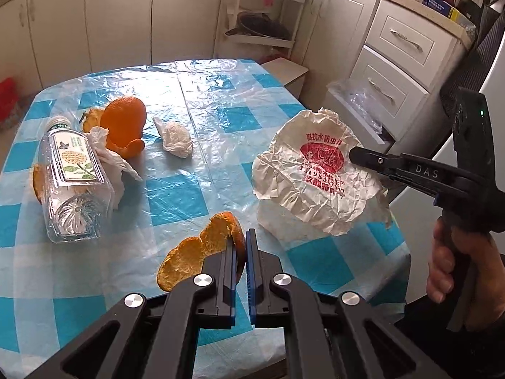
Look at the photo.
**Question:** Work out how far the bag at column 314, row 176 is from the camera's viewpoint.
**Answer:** Estimated at 19.9 centimeters.

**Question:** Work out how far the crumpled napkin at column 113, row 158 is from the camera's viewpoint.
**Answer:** Estimated at 17.9 centimeters.

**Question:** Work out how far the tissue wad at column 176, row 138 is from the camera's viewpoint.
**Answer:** Estimated at 25.0 centimeters.

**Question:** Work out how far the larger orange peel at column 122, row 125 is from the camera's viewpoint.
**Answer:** Estimated at 21.5 centimeters.

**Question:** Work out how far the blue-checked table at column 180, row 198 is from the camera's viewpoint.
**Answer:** Estimated at 21.7 centimeters.

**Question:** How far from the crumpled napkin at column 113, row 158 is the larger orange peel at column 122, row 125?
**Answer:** Looks like 5.5 centimeters.

